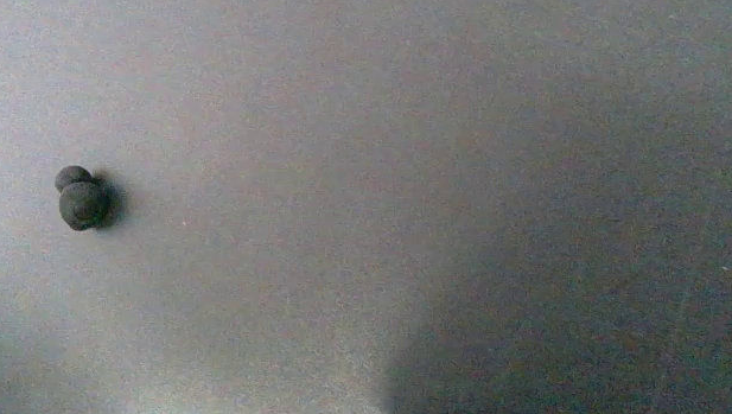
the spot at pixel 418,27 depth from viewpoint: 13.3 centimetres
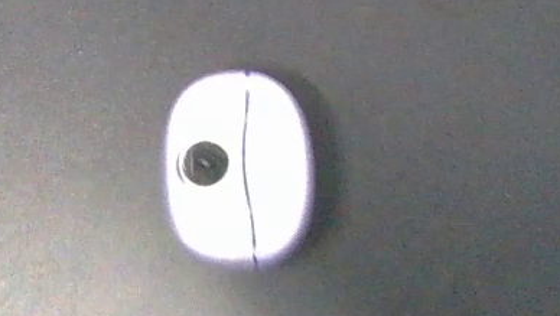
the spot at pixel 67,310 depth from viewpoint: 20.5 centimetres
